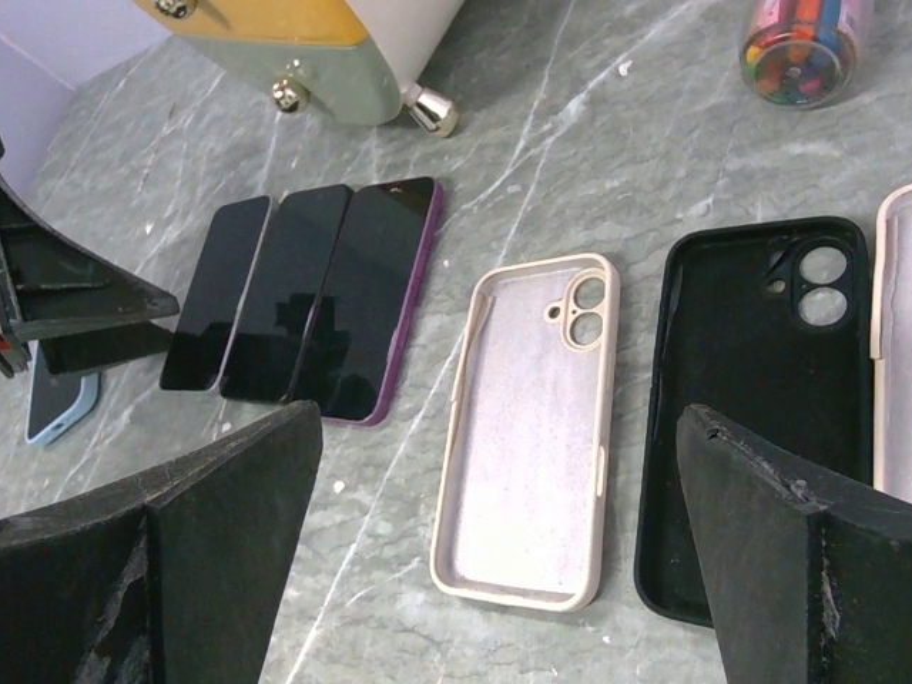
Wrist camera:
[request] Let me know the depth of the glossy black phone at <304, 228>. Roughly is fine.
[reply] Approx. 40 cm.
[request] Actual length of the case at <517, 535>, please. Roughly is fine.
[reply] Approx. 15 cm.
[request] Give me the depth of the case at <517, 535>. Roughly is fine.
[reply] Approx. 26 cm.
